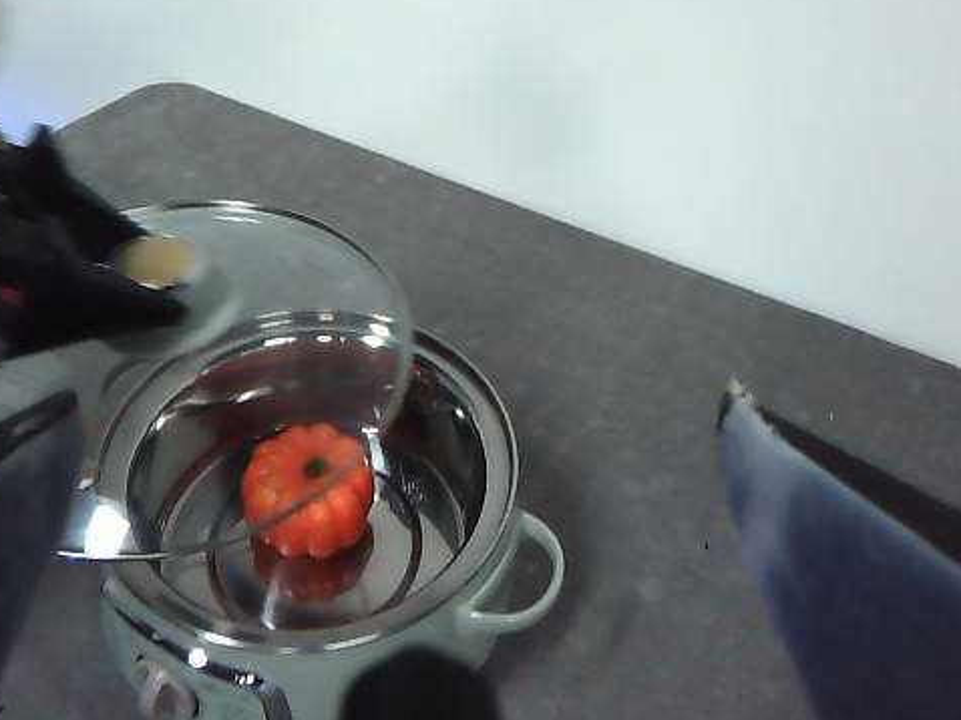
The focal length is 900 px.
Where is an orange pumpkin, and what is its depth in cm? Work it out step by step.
Pixel: (296, 463)
Opposite edges: (298, 426), (317, 557)
Size in pixels = √((317 − 298)² + (557 − 426)²) = 132 px
Actual size ≈ 7.8 cm
Distance from the camera = focal length × actual size ÷ size in pixels = 900 × 7.8 ÷ 132 = 53.2 cm
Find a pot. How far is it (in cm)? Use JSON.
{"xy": [224, 634], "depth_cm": 43.1}
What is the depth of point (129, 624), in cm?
45.6
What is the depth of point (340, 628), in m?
0.434
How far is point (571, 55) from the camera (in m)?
0.824
